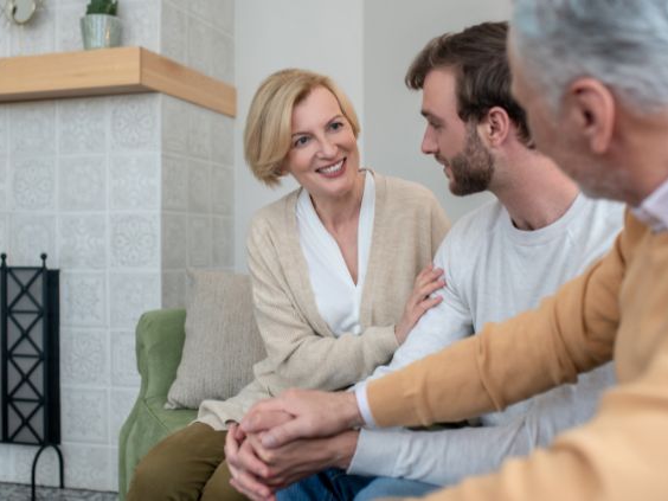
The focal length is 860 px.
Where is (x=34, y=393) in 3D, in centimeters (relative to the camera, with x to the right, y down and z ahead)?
(-103, 49, 294)

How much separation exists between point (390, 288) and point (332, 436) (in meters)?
0.73

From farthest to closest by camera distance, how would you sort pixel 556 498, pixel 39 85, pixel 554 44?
pixel 39 85 → pixel 554 44 → pixel 556 498

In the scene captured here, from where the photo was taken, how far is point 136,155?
2.90 meters

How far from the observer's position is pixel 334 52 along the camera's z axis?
3213 millimetres

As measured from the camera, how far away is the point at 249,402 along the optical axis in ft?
6.65

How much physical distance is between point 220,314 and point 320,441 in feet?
3.77

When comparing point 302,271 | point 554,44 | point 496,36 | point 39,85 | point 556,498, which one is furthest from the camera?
point 39,85

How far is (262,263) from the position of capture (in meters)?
2.05

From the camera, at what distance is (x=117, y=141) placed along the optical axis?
2.92 meters

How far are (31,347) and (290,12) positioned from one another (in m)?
1.55

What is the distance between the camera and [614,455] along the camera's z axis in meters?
0.57

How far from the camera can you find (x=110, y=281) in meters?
2.92

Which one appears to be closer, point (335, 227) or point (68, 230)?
point (335, 227)

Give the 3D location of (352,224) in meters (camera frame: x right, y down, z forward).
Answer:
(0.04, -0.06, 2.03)

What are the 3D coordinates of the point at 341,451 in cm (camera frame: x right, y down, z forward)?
(1, 29, 124)

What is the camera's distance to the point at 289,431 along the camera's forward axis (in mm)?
1188

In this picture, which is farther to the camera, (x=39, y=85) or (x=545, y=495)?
(x=39, y=85)

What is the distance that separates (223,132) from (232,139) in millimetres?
73

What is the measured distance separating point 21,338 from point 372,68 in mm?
1571

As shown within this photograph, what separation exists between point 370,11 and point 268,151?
132 cm

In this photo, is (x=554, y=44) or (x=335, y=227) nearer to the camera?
(x=554, y=44)

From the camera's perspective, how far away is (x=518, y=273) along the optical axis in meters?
1.43
